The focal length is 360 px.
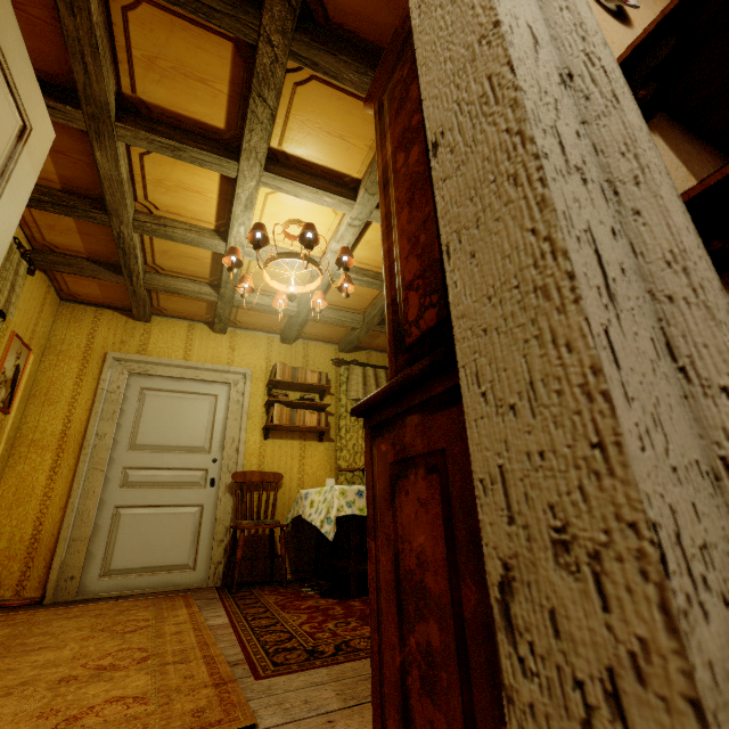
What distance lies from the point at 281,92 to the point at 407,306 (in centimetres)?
192

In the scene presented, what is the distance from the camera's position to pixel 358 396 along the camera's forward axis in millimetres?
4828

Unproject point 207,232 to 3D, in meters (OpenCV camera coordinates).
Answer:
(-1.33, -1.11, 3.09)

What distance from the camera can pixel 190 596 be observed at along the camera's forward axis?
318 centimetres

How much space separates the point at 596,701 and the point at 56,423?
4.62 meters

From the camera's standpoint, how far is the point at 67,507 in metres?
3.38

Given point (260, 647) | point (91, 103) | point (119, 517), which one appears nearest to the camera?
point (260, 647)

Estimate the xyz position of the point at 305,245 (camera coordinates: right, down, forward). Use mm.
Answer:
(-401, -814, 2494)

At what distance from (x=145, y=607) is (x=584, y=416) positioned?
3.60 metres

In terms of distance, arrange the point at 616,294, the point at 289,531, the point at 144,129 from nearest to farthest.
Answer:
the point at 616,294 → the point at 144,129 → the point at 289,531

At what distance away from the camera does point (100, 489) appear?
141 inches

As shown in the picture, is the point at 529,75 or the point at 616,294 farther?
the point at 529,75

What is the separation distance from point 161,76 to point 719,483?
2.82m

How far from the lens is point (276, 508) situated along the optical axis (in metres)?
4.16

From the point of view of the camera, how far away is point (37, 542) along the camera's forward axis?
10.6 ft

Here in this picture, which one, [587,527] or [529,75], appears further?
[529,75]

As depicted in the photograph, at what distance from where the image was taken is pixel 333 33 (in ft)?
6.14

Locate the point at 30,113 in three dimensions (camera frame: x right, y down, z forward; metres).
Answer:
(-1.20, -0.90, 1.30)

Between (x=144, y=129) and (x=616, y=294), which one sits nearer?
(x=616, y=294)

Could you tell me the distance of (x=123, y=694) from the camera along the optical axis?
1422 millimetres

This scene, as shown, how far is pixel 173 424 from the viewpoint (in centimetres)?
408

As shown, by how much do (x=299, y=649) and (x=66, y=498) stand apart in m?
2.95

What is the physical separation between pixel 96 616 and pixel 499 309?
3493 mm
